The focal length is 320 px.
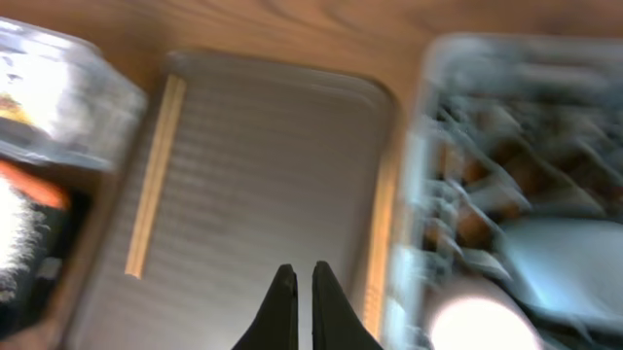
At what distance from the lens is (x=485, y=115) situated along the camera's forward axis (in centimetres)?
31.5

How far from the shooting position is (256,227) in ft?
1.120

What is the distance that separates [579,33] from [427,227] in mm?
257

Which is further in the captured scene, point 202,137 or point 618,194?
point 202,137

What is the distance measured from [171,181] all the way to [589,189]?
1.404 ft

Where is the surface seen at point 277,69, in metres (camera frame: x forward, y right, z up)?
(0.377, -0.037, 0.124)

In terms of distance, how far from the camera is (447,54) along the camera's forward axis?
246 millimetres

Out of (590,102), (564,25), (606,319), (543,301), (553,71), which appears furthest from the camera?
(564,25)

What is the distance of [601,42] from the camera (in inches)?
12.51

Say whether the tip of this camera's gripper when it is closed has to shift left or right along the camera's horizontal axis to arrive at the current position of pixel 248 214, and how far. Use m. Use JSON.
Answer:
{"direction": "left", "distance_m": 0.065}

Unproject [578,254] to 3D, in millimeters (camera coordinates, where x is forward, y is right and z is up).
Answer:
(193, 167, -50)

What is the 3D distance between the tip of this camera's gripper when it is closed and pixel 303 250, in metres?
0.237

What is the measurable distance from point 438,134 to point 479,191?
68 mm

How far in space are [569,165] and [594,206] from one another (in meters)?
0.041

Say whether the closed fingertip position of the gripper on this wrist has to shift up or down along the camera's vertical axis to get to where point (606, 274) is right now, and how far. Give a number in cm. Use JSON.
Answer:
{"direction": "down", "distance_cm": 2.5}

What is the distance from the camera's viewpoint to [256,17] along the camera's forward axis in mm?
401

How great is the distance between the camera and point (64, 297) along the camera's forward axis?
1.199ft

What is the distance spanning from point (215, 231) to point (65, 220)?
19.4 centimetres

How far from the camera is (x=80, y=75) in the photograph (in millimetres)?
390

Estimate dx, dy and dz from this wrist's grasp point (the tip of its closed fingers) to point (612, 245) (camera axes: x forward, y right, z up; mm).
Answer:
(94, 184, -9)

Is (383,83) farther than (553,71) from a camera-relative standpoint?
Yes

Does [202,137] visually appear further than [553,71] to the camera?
Yes

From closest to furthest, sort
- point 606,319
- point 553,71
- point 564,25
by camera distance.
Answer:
1. point 606,319
2. point 553,71
3. point 564,25

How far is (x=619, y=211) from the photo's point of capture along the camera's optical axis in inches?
10.87

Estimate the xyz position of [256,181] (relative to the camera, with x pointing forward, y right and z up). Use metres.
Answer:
(0.353, -0.058, -0.009)

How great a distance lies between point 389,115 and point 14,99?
0.497 metres

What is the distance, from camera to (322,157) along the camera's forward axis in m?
0.344
